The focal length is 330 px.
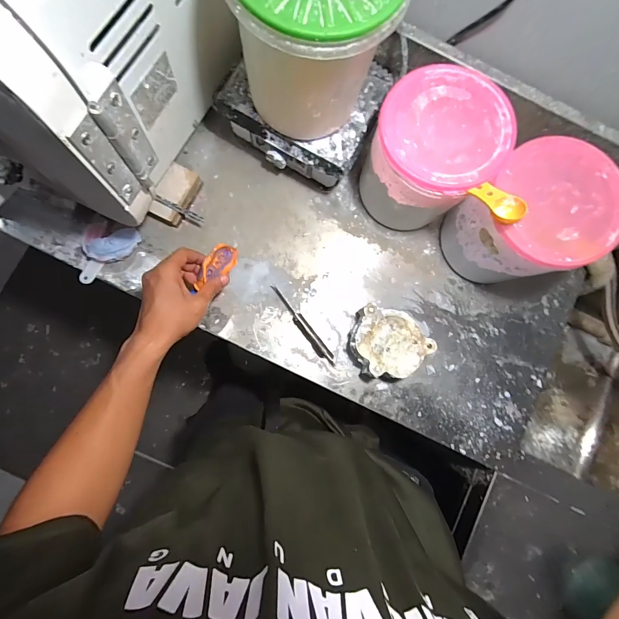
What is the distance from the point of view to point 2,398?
49.17 inches

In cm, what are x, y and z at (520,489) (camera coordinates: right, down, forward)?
(32.6, 27.9, 50.4)

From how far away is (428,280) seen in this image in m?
0.535

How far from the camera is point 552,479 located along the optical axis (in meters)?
0.510

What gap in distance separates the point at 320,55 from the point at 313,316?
0.330 m

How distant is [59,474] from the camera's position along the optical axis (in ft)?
1.006

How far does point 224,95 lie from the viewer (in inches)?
17.22

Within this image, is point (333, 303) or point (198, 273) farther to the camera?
point (333, 303)

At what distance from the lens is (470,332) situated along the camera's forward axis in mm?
530

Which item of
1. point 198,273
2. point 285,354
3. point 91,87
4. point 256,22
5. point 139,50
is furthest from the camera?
point 285,354

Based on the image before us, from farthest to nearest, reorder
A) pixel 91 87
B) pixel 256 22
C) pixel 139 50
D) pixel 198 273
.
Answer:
1. pixel 198 273
2. pixel 139 50
3. pixel 256 22
4. pixel 91 87

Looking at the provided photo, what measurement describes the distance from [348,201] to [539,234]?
273 millimetres

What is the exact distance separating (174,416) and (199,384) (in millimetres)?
159

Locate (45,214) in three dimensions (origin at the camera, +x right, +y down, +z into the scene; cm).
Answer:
(-39.8, -14.3, 49.0)

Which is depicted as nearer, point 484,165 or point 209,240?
point 484,165

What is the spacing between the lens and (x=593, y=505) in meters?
0.511

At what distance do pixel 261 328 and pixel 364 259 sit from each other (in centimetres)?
20.0

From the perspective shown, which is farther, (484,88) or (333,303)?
(333,303)

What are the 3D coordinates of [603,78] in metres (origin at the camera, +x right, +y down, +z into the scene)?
(0.386, -0.303, 0.427)

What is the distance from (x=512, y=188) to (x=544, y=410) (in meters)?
0.727

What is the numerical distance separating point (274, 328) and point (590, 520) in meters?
0.571

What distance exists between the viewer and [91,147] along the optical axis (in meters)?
0.275

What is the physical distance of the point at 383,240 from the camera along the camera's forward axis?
53.5 centimetres
